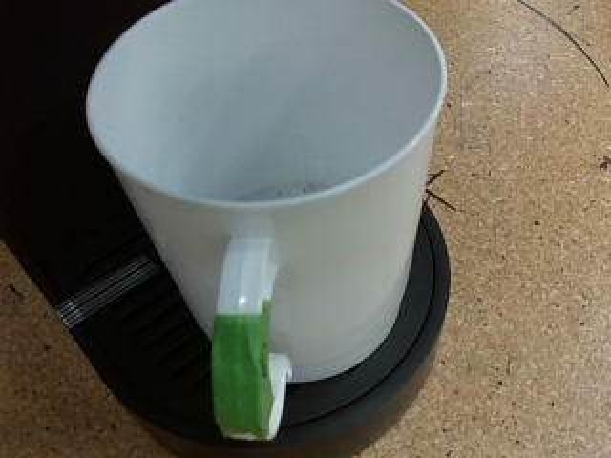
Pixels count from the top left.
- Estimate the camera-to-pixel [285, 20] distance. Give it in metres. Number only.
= 0.149
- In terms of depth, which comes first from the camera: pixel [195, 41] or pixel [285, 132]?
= pixel [195, 41]
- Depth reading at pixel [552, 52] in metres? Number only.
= 0.293
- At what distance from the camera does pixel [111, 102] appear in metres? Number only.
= 0.129
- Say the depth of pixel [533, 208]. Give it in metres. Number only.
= 0.235
